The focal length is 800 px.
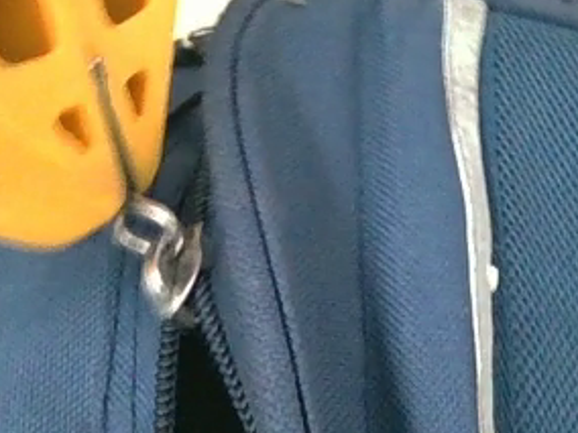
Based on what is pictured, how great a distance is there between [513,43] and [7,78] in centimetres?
9.4

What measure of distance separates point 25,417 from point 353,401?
46mm

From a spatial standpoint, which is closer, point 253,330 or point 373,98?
point 253,330

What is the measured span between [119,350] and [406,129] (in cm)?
5.8

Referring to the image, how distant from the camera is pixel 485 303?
0.122 meters

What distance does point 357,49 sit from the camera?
5.37 inches

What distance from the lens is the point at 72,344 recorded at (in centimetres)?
11.2

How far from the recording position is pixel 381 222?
4.83 inches

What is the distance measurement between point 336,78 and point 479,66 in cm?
2.8

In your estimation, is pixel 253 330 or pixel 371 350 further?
pixel 371 350

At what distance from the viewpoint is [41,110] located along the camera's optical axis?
92mm

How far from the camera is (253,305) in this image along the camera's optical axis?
0.299ft

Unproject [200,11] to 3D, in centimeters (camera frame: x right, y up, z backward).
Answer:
(-3.3, 7.6, -30.3)

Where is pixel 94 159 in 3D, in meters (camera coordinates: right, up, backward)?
(-0.024, 0.007, -0.100)

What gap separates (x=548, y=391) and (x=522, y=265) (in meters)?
0.020

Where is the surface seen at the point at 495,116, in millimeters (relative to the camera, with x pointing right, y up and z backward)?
(35, 17, -137)

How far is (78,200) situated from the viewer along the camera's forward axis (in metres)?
0.102

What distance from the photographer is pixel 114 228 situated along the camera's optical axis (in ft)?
0.352

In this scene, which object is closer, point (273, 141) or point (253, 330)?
point (253, 330)

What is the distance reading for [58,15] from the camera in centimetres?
9.4

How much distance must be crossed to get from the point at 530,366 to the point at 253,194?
54 mm
